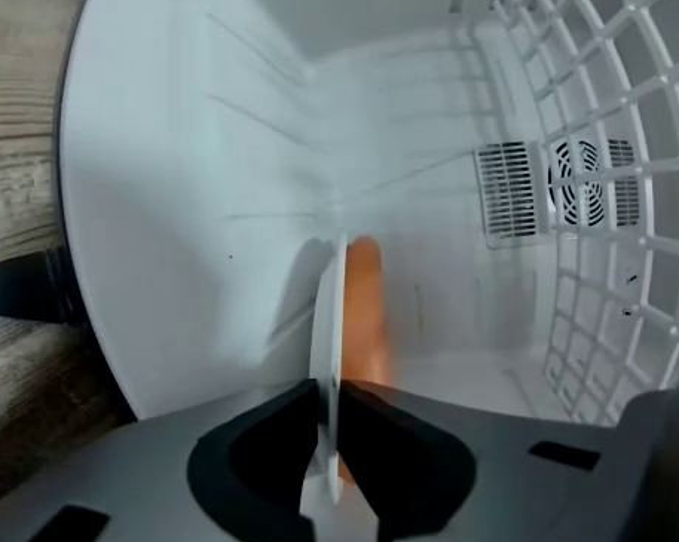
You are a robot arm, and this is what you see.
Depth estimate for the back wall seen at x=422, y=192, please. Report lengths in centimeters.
Approximately 19 centimeters.
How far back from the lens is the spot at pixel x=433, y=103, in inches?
I'd estimate 7 inches.
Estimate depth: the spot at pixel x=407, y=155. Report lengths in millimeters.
It's about 185 millimeters away.
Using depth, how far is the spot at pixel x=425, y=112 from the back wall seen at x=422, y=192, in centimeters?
That's roughly 7 centimeters.
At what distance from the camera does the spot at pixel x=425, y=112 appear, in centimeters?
Depth: 17 centimeters.
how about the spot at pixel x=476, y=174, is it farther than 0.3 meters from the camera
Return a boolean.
False
